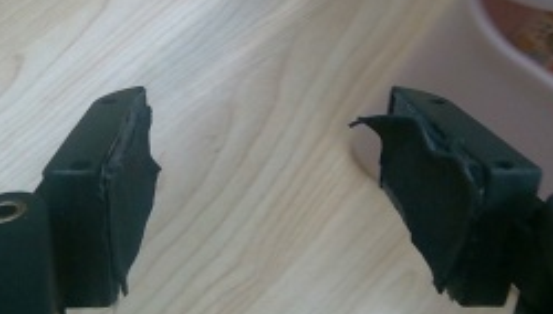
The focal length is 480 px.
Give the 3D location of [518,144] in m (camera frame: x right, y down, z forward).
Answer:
(0.081, -0.004, 0.170)

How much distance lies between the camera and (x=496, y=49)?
0.493 feet

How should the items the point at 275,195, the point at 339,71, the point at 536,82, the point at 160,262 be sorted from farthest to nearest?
the point at 339,71, the point at 275,195, the point at 160,262, the point at 536,82

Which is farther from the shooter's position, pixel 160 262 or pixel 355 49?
pixel 355 49

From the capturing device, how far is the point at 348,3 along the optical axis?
0.305 m

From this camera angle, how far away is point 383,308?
0.802 ft

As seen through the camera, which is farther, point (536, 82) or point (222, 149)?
point (222, 149)

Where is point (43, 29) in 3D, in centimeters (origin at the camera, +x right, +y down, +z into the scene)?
(-13.2, -7.2, 25.7)

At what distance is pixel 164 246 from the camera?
0.232 meters

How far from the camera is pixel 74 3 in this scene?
0.873 feet

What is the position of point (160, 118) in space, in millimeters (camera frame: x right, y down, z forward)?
(-63, -21, 254)

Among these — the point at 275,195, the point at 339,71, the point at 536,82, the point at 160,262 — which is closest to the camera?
the point at 536,82

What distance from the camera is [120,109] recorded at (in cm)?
9.7

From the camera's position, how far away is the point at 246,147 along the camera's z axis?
0.258 m

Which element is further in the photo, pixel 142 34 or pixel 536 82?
pixel 142 34

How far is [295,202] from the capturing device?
0.832ft

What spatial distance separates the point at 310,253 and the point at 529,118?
0.123m

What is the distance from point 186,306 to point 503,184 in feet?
0.582

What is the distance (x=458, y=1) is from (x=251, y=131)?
0.131 meters

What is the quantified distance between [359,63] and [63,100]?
0.171 meters

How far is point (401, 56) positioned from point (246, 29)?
9.6 cm

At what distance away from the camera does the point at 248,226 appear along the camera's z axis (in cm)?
24.4
